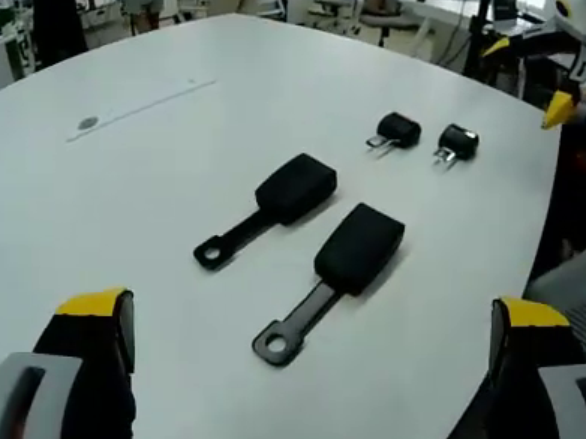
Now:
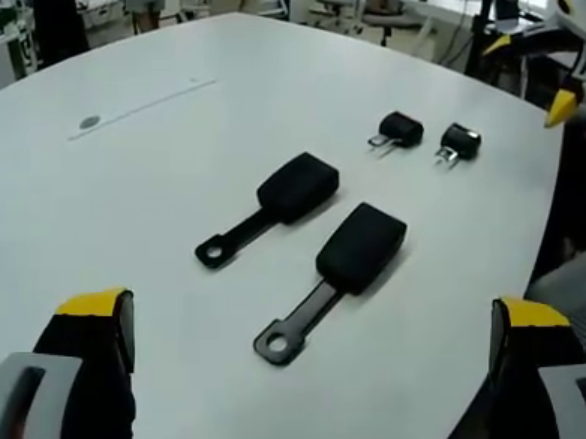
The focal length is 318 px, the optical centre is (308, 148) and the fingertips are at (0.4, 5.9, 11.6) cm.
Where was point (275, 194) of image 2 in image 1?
[272, 194]
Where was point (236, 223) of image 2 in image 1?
[234, 225]
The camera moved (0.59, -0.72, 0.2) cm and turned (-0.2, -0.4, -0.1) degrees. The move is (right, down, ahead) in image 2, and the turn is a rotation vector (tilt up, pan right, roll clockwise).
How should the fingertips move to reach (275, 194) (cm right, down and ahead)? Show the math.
Match in image 1: (272, 194)
Lens distortion: small
Corrected for the turn = (272, 194) rotated by (0.2, 0.4, 0.1) degrees = (274, 193)
Parallax in x = 274 - 275 = -1 px, too small to triangulate
Depth by eye ≈ 29.3 cm
Right of the camera = (x - centre x) × depth / focal length = (275 - 308) × 29.3 / 318 = -3.0 cm
Down from the camera = (y - centre y) × depth / focal length = (194 - 148) × 29.3 / 318 = 4.2 cm
Offset = (right, down, depth) - fingertips = (-3.0, 4.2, 29.3) - (0.4, 5.9, 11.6) = (-3.4, -1.7, 17.7) cm
Between the fingers? no
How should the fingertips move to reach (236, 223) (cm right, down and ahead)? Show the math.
Match in image 1: (234, 225)
Lens distortion: small
Corrected for the turn = (234, 225) rotated by (0.2, 0.4, 0.1) degrees = (236, 224)
Parallax in y = 224 - 223 = 1 px, too small to triangulate
Depth by eye ≈ 29.1 cm
Right of the camera ≈ -6.9 cm
Down from the camera ≈ 7.2 cm
Offset = (right, down, depth) - fingertips = (-6.9, 7.2, 29.1) - (0.4, 5.9, 11.6) = (-7.3, 1.3, 17.5) cm
Between the fingers? no
